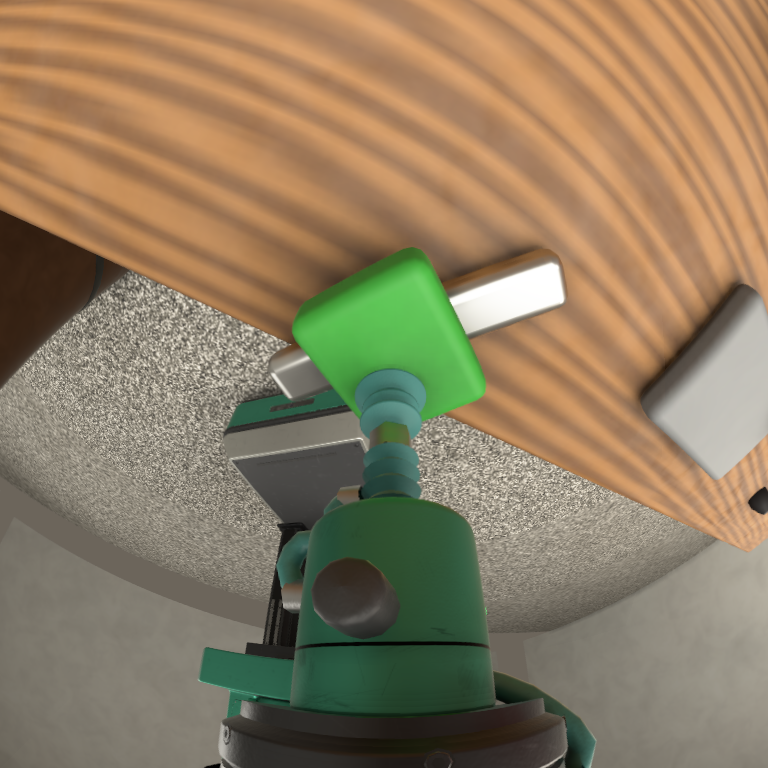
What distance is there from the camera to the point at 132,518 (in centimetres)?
175.7

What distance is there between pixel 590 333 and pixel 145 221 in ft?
0.673

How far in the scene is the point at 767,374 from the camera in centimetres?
13.4

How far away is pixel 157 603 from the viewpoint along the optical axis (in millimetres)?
2842

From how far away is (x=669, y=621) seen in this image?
238.4 centimetres

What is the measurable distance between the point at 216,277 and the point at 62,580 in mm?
4554

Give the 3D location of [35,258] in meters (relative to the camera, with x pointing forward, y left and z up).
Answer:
(0.408, 0.647, 0.233)

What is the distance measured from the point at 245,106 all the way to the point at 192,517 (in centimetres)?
202.4

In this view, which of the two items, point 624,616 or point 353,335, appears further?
point 624,616

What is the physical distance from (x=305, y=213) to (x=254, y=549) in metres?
2.136

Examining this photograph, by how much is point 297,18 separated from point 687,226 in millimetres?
180

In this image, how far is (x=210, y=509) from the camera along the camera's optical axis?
158.3 cm

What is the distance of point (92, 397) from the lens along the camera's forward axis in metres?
1.134

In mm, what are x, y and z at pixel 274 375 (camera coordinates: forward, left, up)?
(148, 47, 4)

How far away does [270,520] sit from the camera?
1611 mm

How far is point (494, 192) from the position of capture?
0.372 ft

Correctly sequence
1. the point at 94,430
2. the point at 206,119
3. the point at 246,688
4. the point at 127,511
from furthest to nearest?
1. the point at 127,511
2. the point at 94,430
3. the point at 246,688
4. the point at 206,119

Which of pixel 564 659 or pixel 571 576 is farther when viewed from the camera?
pixel 564 659

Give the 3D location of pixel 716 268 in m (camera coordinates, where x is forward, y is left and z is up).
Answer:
(0.121, -0.171, 0.060)

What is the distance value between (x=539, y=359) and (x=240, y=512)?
5.713 feet

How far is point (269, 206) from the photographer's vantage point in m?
0.117

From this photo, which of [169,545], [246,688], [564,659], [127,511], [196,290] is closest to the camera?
[196,290]
